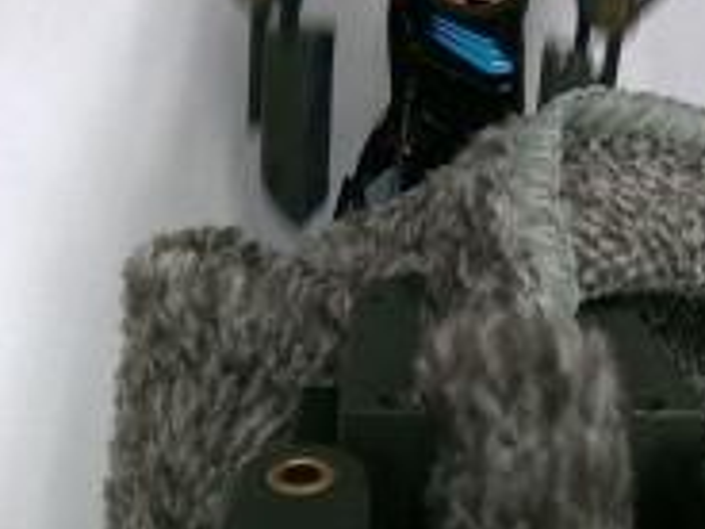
camera range to the spot at pixel (542, 396): 7.1 centimeters
measured depth of the spot at pixel (411, 159): 15.1 centimeters
viewer distance to the spot at pixel (469, 17): 13.4 centimeters
the spot at pixel (530, 32)–the spot at pixel (193, 105) distance: 9.4 centimeters
depth excess of the spot at pixel (530, 32) over the spot at pixel (212, 504): 12.9 centimeters
the spot at pixel (193, 105) z-depth: 22.3 centimeters
